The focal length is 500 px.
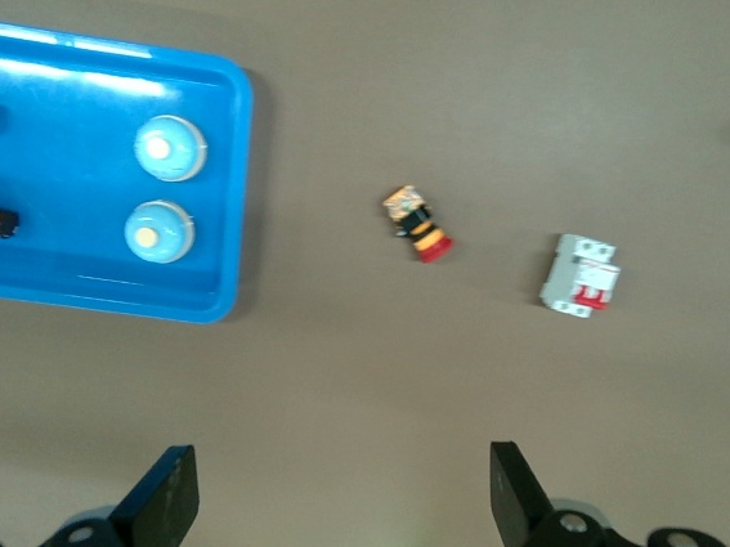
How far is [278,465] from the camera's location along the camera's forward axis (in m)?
0.59

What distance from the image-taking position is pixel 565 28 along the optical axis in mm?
476

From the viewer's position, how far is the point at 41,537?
62.3 cm

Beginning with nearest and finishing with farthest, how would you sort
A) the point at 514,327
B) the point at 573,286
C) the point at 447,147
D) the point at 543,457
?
the point at 573,286, the point at 447,147, the point at 514,327, the point at 543,457

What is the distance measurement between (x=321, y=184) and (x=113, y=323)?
10.98 inches

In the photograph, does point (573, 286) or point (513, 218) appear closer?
point (573, 286)

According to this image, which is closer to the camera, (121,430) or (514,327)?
(514,327)

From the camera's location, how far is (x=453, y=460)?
0.59m

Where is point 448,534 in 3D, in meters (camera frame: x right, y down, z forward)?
(0.104, 0.324, 0.613)

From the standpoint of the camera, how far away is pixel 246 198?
0.52 m

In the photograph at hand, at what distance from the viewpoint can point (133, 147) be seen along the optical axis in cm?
50.9

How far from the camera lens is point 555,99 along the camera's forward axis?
1.612 feet

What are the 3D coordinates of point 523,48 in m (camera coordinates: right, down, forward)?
(0.155, -0.221, 0.481)

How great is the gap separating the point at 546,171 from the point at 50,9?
0.51 meters

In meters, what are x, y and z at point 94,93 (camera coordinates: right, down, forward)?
(-0.269, -0.180, 0.497)

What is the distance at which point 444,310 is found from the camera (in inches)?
21.46

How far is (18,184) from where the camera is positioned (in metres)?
0.52

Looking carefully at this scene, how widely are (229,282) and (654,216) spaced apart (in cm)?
44.9

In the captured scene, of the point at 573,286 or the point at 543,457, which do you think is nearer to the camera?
the point at 573,286

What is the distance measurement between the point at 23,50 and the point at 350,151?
32.7 centimetres

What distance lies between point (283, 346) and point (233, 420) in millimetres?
110

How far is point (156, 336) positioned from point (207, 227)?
0.14 m

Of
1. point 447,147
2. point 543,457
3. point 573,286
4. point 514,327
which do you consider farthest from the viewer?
point 543,457
